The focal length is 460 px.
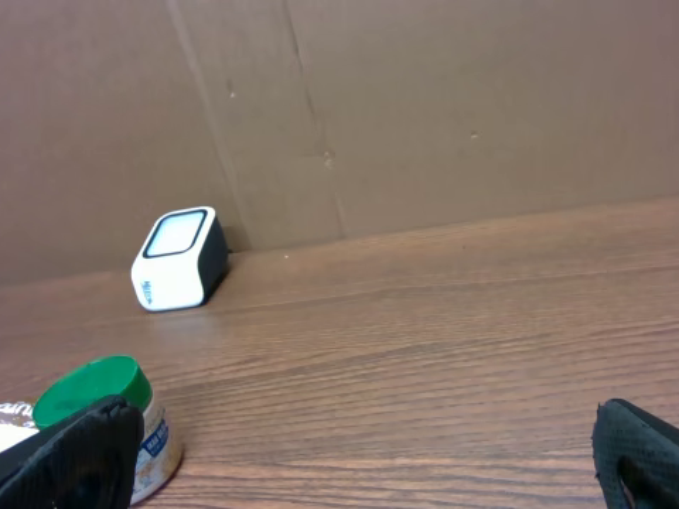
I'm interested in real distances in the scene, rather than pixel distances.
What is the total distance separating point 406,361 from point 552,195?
329 mm

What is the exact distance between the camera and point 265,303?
1.791 ft

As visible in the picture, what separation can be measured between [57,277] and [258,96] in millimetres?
490

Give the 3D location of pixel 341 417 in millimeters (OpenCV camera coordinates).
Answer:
(2, 125, 351)

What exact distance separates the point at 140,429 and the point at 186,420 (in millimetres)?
320

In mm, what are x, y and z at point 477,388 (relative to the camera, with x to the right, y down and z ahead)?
(105, 101, 340)

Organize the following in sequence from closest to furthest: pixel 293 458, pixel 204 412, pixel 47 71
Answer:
pixel 293 458
pixel 204 412
pixel 47 71

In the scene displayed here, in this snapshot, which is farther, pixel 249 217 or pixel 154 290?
pixel 249 217

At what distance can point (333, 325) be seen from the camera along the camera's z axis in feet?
1.531

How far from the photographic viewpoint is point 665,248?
1.438 ft

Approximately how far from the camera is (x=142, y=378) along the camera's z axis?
0.326 m

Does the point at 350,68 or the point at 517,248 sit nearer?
the point at 517,248

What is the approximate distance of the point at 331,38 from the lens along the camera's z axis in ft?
1.797

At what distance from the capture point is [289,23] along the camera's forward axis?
1.805 feet

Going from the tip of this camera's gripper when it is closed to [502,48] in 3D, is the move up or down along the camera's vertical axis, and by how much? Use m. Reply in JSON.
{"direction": "up", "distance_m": 0.271}

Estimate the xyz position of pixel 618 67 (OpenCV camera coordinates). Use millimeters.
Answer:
(315, -212, 489)

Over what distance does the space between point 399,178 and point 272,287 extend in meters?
0.218

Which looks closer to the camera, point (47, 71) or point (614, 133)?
point (614, 133)

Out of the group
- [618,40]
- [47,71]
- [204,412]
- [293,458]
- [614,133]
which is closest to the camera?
[293,458]

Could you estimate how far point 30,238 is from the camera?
2.616ft

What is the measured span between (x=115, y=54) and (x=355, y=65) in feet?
1.045

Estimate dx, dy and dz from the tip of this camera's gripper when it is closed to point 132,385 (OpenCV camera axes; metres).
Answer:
(-0.144, 0.052, 0.220)

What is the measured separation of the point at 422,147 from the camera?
58.2cm

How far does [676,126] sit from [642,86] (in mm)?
64

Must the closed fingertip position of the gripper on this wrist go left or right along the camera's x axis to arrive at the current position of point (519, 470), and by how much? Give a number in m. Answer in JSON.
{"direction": "right", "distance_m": 0.103}

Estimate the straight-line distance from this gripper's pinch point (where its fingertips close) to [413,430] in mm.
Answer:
248

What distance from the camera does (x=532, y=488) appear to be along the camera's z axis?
259mm
